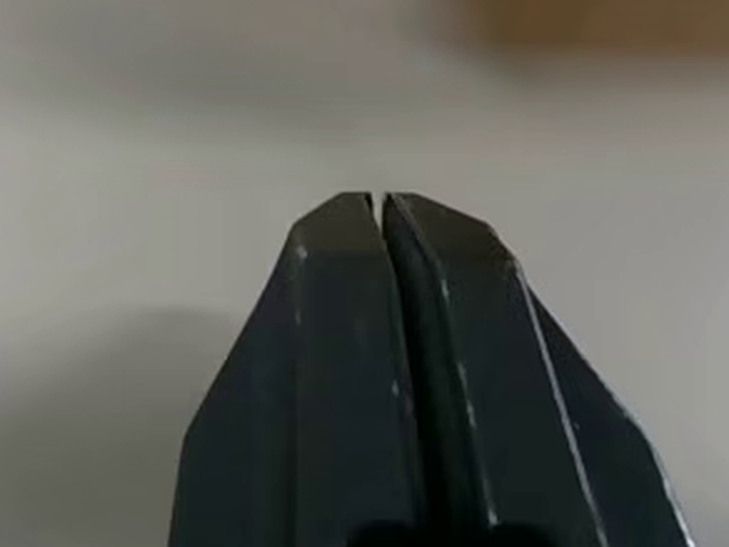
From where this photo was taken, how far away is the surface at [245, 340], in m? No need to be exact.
I'd say 0.07m.
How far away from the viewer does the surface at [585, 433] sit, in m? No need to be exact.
It's roughly 0.06m from the lens.
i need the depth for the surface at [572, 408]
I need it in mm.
Roughly 66mm.
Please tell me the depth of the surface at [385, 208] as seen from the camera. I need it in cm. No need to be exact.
It's about 9cm away.
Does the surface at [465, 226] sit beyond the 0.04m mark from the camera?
yes
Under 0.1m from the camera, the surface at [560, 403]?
yes
